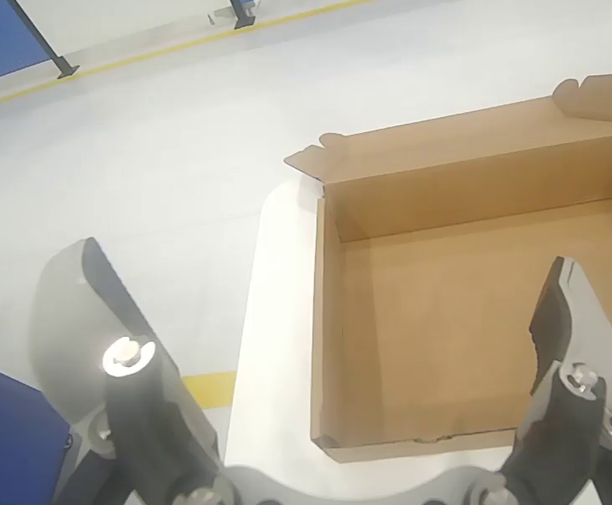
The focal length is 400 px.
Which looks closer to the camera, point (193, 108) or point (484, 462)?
point (484, 462)

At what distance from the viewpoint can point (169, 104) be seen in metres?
2.419

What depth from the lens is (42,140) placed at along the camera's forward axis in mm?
2597

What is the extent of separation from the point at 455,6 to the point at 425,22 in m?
0.245

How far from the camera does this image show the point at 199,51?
2.800 metres

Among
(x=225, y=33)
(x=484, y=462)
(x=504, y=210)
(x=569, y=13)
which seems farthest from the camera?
(x=225, y=33)

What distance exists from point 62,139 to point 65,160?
0.292 metres

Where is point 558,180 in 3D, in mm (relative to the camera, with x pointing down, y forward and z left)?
(-68, 346, -238)

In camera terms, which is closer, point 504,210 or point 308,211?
point 504,210

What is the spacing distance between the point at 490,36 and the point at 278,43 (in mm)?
1303

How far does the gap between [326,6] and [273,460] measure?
307.9 cm

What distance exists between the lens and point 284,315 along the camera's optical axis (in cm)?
38.5

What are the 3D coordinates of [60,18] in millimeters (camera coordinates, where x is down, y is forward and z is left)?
(-1690, 2980, 1785)

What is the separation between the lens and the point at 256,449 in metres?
0.315

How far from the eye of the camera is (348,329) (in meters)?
0.350

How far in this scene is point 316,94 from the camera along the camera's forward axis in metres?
2.019

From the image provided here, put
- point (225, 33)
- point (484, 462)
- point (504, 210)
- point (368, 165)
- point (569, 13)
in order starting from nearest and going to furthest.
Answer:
point (484, 462) → point (504, 210) → point (368, 165) → point (569, 13) → point (225, 33)

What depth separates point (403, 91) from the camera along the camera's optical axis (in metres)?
1.819

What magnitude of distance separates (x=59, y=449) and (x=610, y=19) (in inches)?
110.13

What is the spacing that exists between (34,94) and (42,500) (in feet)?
10.272

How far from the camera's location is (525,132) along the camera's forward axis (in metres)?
0.396

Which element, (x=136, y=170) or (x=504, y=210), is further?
(x=136, y=170)

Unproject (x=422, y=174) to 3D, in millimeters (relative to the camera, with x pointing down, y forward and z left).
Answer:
(-73, 362, -109)
